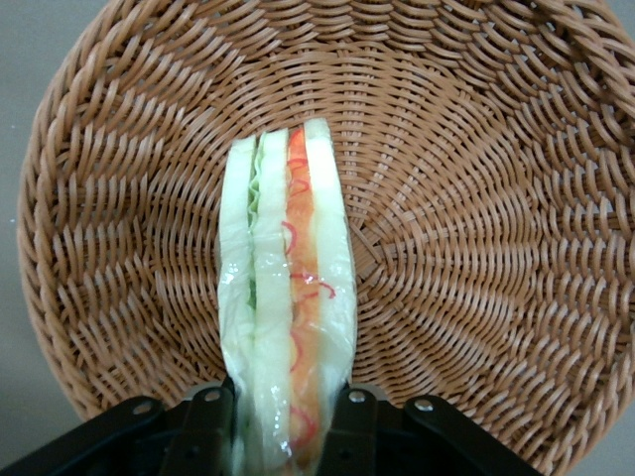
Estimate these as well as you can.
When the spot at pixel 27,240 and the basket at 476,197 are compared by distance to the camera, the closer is the spot at pixel 27,240.
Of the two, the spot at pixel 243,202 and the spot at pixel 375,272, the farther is the spot at pixel 375,272.
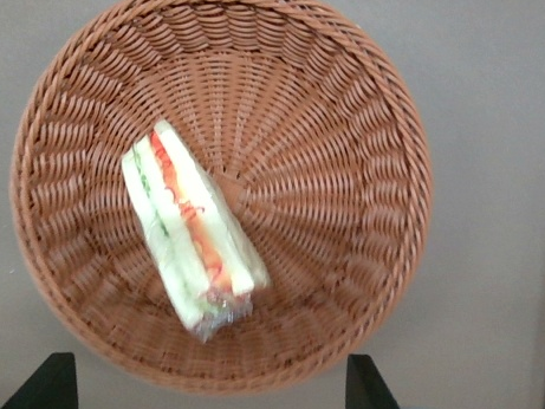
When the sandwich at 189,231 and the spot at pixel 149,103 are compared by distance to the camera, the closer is the sandwich at 189,231.
